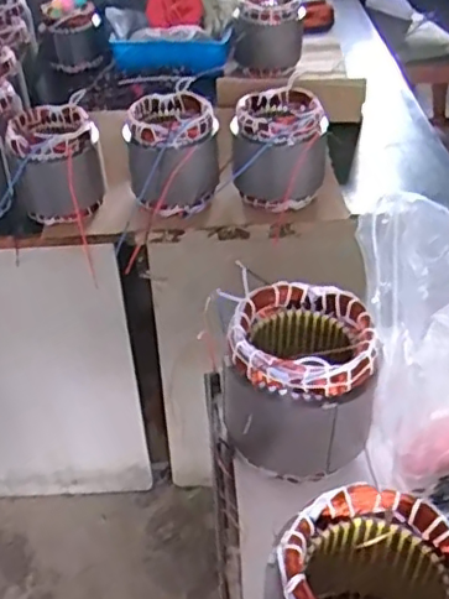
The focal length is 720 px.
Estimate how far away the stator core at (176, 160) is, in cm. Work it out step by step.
Edge pixels: (170, 92), (170, 216)
Real size ~ 21.2 cm
Apparent size = 216 - 92 = 124 px
Distance = focal length * real size / apparent size = 720 * 21.2 / 124 = 123.1 cm
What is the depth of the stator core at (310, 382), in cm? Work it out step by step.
Edge pixels: (300, 283), (300, 481)
Real size ~ 20.5 cm
Apparent size = 481 - 283 = 198 px
Distance = focal length * real size / apparent size = 720 * 20.5 / 198 = 74.5 cm
